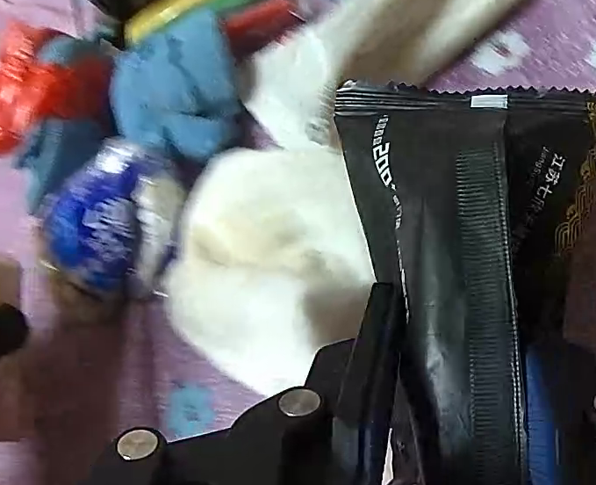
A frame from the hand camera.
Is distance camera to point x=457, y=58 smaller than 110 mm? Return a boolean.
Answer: false
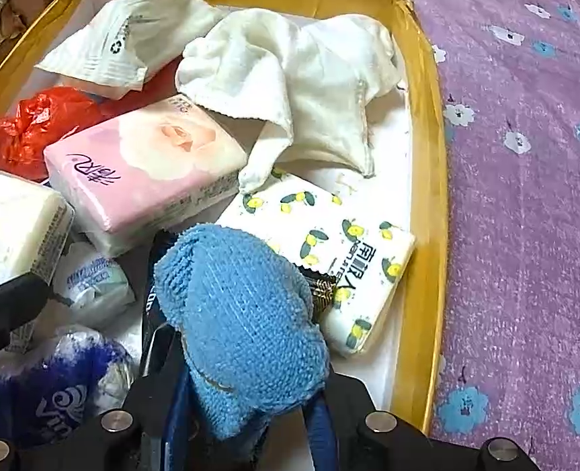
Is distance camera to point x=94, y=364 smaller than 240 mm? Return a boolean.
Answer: true
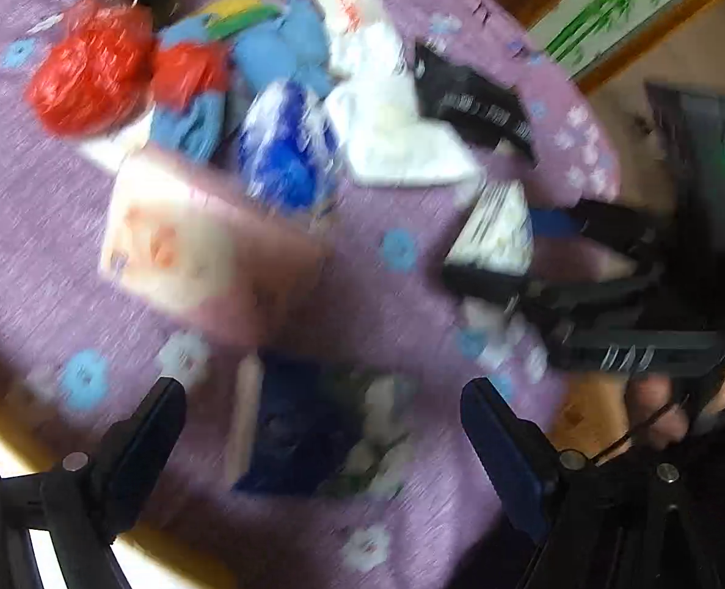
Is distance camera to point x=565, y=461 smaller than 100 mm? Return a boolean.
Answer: true
